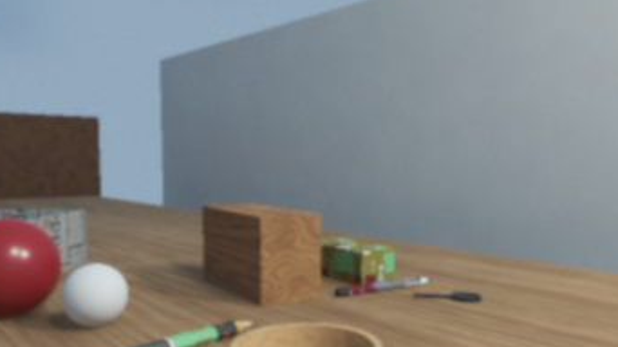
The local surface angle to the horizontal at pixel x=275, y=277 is 90°.
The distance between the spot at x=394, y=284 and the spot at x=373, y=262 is 1 inch.
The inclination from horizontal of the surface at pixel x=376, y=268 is 90°.
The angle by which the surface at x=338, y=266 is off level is 90°.
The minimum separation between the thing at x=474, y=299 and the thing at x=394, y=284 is 1 inch.
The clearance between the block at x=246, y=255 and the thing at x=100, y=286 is 4 inches.
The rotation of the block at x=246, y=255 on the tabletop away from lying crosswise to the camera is 59°.
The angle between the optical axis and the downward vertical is 89°.
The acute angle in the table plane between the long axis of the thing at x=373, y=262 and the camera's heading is 36°.
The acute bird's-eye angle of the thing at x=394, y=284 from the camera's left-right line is 30°.
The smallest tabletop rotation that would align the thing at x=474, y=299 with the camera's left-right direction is 10°.
